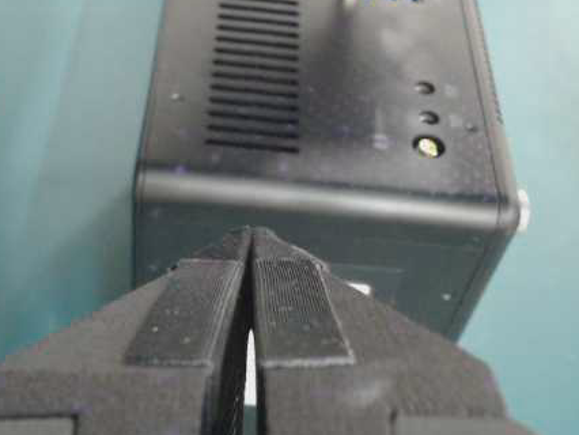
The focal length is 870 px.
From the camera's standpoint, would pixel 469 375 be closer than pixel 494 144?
Yes

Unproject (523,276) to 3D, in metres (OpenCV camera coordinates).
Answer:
(0.135, 0.034, 0.502)

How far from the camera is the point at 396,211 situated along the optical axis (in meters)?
0.264

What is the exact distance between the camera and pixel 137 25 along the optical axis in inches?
23.02

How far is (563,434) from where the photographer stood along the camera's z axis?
0.438 metres

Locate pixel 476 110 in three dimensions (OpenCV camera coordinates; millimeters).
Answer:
(62, -36, 290)

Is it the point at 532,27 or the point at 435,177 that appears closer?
the point at 435,177

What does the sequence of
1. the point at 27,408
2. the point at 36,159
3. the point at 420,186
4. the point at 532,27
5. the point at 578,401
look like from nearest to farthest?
the point at 27,408 → the point at 420,186 → the point at 578,401 → the point at 36,159 → the point at 532,27

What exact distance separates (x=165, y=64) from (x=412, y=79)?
0.084m

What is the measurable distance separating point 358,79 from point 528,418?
0.231m

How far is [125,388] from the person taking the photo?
0.088 metres

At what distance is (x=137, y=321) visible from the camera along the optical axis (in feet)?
0.355

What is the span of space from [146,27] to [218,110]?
1.092 ft

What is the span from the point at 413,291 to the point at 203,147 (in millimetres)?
87

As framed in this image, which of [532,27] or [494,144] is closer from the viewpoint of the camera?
[494,144]

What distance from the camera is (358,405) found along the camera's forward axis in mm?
85

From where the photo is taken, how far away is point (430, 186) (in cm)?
26.6

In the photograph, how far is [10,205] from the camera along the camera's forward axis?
1.530 ft

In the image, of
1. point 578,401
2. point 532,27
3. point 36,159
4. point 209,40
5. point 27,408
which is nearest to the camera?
point 27,408

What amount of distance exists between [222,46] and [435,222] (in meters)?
0.094

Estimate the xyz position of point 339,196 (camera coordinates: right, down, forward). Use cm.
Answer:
(1.5, -0.6, 26.2)

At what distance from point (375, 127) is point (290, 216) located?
4.3 centimetres

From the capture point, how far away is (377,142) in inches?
10.81
